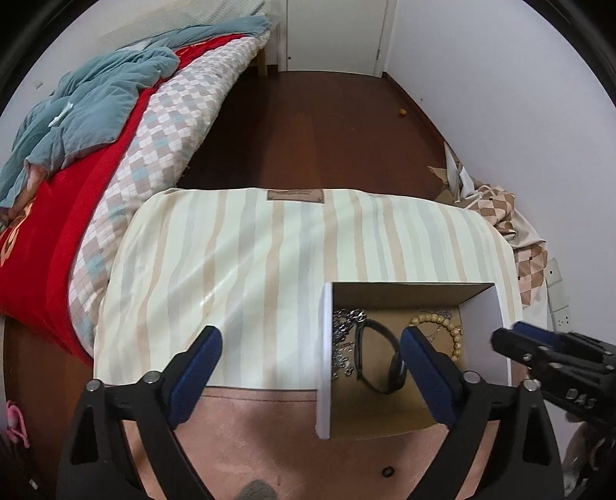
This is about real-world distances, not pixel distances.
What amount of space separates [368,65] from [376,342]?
232.7cm

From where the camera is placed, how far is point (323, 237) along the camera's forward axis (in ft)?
0.901

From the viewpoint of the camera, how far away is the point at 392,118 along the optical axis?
125.8 centimetres

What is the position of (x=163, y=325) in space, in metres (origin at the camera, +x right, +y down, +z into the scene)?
(-0.160, 0.071, 0.216)

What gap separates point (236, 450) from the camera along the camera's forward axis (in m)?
0.170

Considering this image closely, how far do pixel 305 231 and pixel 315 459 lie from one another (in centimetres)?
25.4

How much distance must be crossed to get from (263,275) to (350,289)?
0.317ft

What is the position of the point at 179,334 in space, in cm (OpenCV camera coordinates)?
(-13.6, 7.7, 21.3)

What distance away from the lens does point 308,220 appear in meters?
0.285

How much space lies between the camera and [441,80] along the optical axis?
3.008 ft

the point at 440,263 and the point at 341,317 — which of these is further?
the point at 440,263

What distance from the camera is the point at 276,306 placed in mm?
236

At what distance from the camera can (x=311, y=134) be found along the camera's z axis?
1.104m

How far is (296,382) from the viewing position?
208 millimetres

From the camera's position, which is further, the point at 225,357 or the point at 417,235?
the point at 417,235

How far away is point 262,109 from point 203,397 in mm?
1496

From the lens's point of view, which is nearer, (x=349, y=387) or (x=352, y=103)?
(x=349, y=387)

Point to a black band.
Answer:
(379, 356)
